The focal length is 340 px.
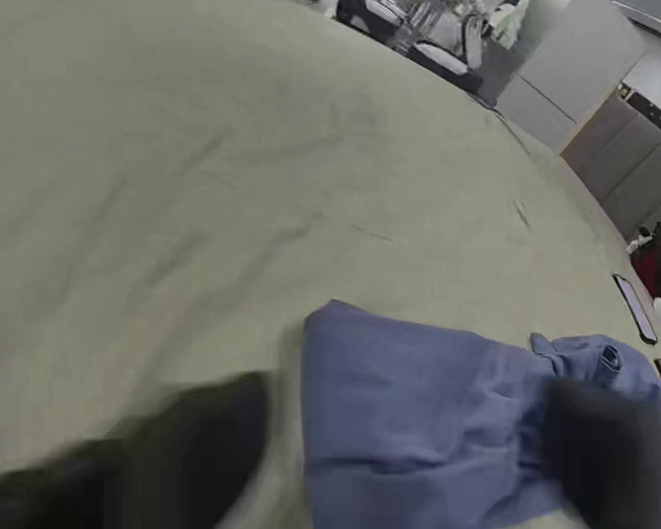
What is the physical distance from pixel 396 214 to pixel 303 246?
0.12 m

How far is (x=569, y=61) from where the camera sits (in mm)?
2159

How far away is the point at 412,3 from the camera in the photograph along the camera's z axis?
114.31 inches

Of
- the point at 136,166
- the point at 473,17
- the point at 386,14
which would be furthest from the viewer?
the point at 386,14

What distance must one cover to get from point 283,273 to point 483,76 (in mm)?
3647

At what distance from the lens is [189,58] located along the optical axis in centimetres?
33.7

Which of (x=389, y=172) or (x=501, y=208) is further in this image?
(x=501, y=208)

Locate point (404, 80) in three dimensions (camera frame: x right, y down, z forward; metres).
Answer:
(0.149, -0.404, 0.661)

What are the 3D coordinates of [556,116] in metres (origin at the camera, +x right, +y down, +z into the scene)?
(2.150, -1.439, 2.560)

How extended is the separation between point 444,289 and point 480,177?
29.7cm

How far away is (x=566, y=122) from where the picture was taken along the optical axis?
2579 millimetres

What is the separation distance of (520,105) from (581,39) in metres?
0.91

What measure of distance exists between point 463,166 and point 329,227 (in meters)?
0.32

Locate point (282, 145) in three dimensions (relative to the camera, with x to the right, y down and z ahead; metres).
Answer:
(-0.048, -0.111, 0.310)

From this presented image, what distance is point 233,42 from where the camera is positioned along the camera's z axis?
412 millimetres

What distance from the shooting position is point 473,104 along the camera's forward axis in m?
0.85

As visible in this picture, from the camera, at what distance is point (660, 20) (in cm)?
329.8

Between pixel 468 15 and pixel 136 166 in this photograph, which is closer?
pixel 136 166

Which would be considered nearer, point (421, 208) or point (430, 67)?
point (421, 208)

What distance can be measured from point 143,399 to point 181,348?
1.32 inches

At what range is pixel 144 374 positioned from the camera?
0.15 meters

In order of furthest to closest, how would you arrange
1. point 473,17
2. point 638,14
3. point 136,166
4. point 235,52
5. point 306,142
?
point 638,14 → point 473,17 → point 235,52 → point 306,142 → point 136,166

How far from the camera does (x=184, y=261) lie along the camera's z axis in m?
0.20
